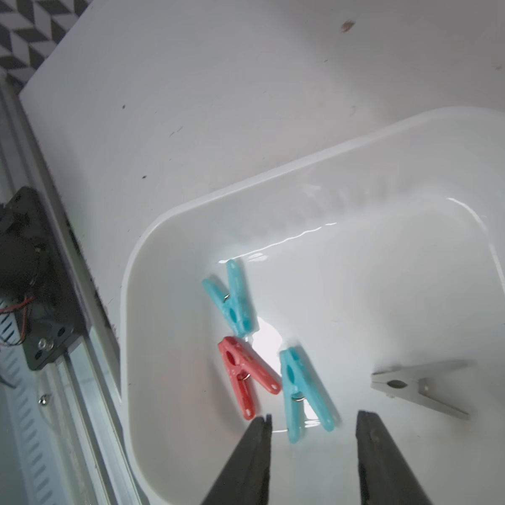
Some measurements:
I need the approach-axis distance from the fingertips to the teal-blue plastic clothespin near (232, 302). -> 0.117 meters.
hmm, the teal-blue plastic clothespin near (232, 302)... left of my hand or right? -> Left.
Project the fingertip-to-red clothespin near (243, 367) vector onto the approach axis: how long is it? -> 0.087 meters.
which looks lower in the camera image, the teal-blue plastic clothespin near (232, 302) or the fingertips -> The fingertips.
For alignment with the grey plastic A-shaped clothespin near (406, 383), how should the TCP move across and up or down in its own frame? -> Right 0.068 meters; down 0.054 meters.
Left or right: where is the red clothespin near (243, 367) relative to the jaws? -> Left.
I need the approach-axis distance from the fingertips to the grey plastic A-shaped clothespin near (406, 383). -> 0.065 meters.
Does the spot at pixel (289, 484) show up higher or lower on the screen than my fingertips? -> Lower.
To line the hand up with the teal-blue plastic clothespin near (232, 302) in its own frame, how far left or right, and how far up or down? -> Left 0.048 meters; down 0.035 meters.
